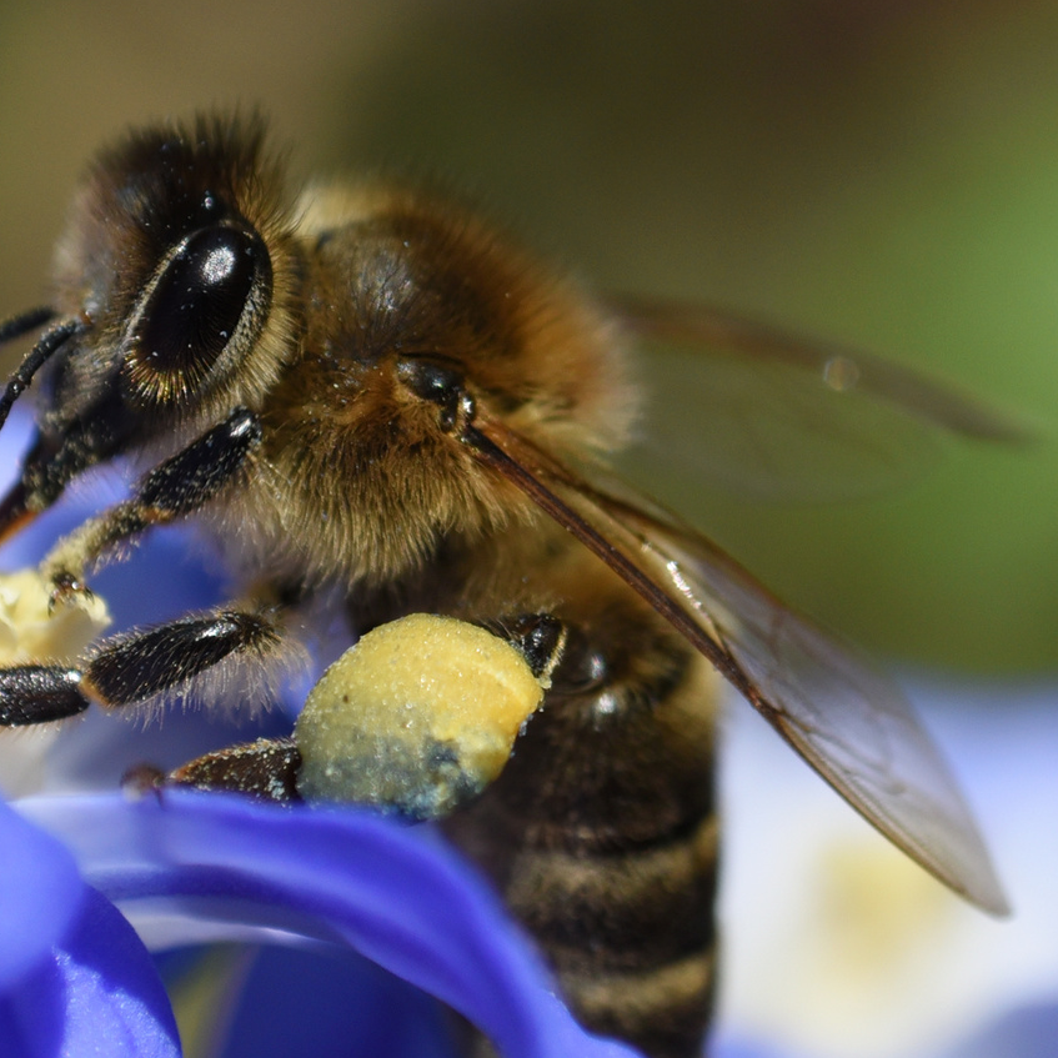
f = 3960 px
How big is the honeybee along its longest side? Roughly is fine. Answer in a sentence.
A ruler laid along the honeybee would read about 14 mm.
